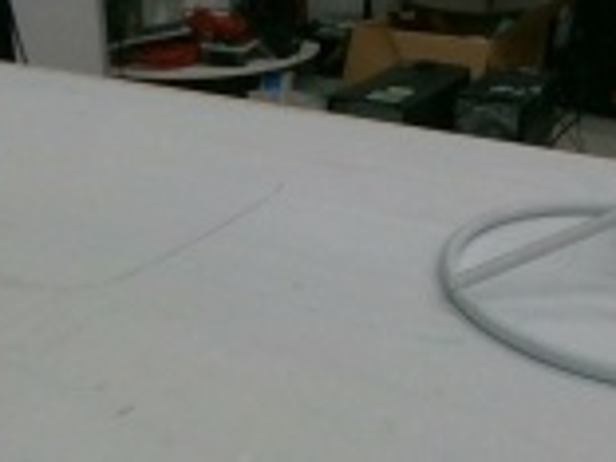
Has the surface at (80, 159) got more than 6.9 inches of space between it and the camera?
yes
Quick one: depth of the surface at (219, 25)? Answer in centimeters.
roughly 314.1 centimeters
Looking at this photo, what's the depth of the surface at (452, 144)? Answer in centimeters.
roughly 44.8 centimeters
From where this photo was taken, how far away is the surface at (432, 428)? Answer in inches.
roughly 8.8 inches
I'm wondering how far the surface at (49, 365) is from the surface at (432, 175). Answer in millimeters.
roughly 213 millimeters
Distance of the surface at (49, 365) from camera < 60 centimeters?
yes
